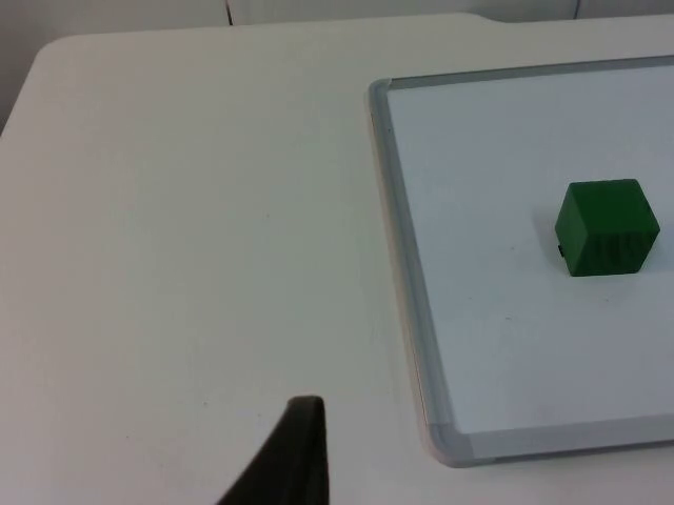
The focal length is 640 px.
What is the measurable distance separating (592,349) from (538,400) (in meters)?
0.06

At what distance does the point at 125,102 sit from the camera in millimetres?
645

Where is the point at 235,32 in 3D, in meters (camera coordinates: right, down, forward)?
(-0.118, -0.258, 0.723)

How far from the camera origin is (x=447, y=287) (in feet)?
1.57

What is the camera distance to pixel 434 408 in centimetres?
41.7

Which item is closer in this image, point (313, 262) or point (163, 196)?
point (313, 262)

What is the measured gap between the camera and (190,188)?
56.1 centimetres

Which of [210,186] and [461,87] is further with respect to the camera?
[461,87]

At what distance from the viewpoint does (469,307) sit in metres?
0.47

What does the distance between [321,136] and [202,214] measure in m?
0.14

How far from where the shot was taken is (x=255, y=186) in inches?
22.05

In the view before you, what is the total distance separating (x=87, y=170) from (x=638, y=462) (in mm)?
490

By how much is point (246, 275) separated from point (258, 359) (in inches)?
3.03

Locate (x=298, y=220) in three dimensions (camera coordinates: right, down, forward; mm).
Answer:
(-35, -36, 532)

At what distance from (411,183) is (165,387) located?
10.33 inches

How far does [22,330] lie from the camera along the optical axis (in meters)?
0.47

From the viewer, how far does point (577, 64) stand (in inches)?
25.76

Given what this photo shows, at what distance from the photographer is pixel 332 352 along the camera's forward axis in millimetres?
448

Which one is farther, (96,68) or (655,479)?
(96,68)

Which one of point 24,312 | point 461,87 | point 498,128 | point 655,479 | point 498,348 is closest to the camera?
point 655,479

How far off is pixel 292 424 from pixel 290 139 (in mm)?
517

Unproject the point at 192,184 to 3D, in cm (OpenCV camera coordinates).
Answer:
(-13.0, -6.9, 56.4)

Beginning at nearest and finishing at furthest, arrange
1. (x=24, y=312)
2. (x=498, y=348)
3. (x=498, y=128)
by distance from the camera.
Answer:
(x=498, y=348) < (x=24, y=312) < (x=498, y=128)
